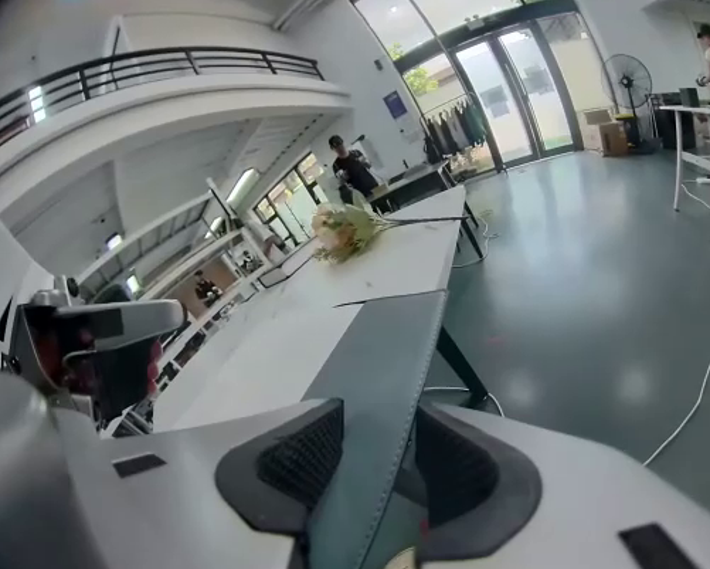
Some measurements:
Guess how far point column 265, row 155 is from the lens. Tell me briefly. 418 cm.
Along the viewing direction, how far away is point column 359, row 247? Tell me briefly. About 42 cm from the camera.
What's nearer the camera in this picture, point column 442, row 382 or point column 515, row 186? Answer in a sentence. Point column 442, row 382 is the nearer one.
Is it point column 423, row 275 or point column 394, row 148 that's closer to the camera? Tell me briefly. Point column 423, row 275, by the look of it.
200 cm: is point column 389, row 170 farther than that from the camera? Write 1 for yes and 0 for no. 1
